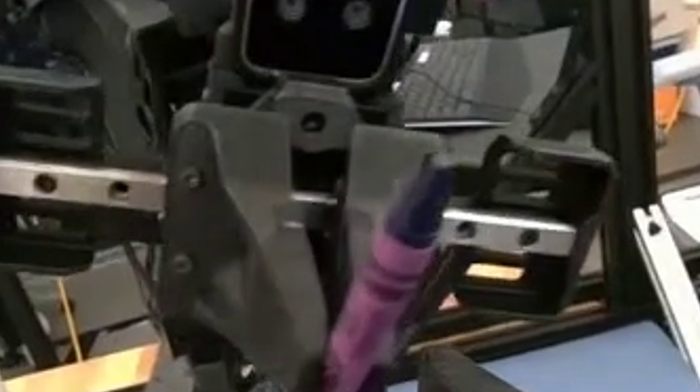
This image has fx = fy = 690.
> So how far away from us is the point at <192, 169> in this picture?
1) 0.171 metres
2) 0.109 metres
1) 0.171 metres
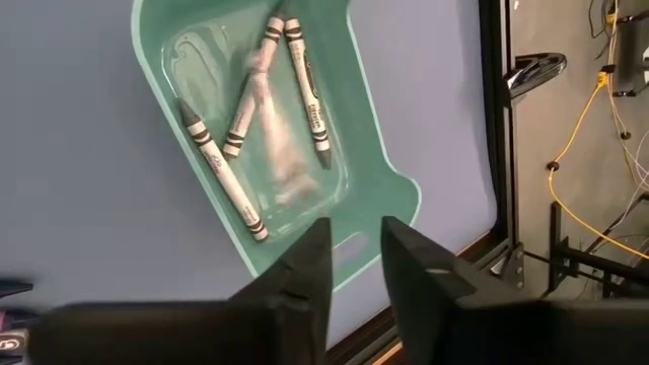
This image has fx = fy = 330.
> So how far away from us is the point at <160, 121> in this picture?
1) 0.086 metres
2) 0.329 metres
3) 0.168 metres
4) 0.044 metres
3) 0.168 metres
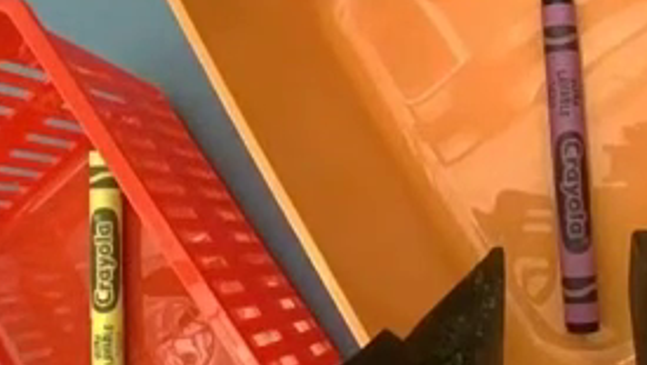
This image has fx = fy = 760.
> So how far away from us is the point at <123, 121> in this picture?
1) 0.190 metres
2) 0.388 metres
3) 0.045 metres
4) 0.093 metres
1) 0.190 metres
